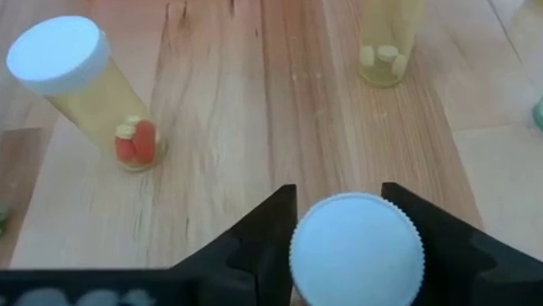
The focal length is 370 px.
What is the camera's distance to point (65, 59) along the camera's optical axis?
109 mm

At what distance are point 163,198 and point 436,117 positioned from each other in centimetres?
11.8

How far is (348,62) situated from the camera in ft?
0.57

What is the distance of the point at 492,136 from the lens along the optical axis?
144 mm

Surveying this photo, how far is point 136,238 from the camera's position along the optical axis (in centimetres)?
14.6

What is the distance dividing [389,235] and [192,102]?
4.94 inches

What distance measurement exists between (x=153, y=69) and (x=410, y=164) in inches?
5.14

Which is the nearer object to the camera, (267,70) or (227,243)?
(227,243)

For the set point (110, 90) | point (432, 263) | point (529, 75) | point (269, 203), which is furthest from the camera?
point (529, 75)

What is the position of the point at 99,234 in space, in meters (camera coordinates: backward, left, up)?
(-0.148, 0.065, -0.031)

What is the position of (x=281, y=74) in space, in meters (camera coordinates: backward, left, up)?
(-0.175, -0.005, 0.037)

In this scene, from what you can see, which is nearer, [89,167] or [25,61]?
[25,61]

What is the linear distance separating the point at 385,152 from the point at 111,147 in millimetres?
108

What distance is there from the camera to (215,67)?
18.3 cm

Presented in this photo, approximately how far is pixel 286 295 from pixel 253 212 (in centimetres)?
2.1

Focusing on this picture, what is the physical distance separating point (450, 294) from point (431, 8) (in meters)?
0.17

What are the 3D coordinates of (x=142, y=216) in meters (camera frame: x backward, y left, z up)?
(-0.149, 0.049, -0.024)

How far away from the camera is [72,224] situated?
0.499 feet

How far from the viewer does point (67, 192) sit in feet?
0.52

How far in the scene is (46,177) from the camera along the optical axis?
16.5 cm

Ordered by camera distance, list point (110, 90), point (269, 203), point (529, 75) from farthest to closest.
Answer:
1. point (529, 75)
2. point (110, 90)
3. point (269, 203)

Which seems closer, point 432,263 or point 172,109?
point 432,263

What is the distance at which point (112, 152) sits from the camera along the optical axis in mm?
151
